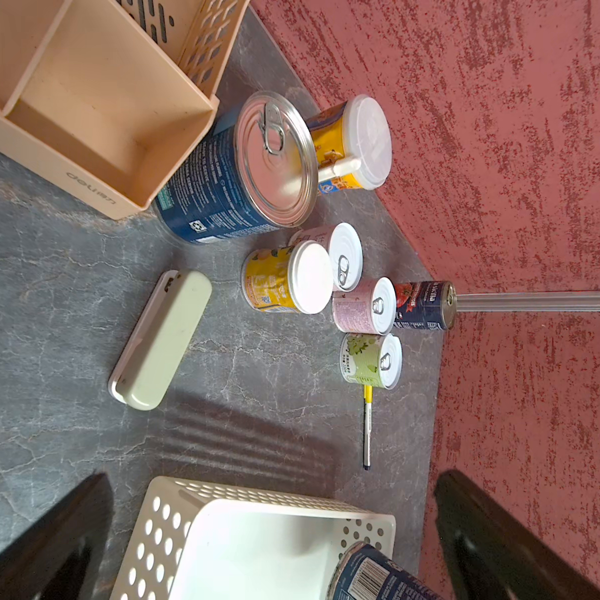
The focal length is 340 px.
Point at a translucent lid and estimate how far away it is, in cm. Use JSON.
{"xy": [365, 121], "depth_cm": 25.8}
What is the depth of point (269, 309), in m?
0.354
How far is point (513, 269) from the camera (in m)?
0.742
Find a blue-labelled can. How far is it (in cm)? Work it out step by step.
Position in the image: (242, 188)
Edge pixels: (201, 141), (298, 225)
Size in pixels = sqrt((298 - 201)^2 + (225 - 141)^2) = 128 px
True size ≈ 8.5 cm
Distance = focal length * true size / size in pixels = 340 * 8.5 / 128 = 22.6 cm
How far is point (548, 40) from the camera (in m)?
0.353
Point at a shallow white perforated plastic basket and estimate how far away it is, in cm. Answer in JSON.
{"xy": [222, 542], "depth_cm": 33.0}
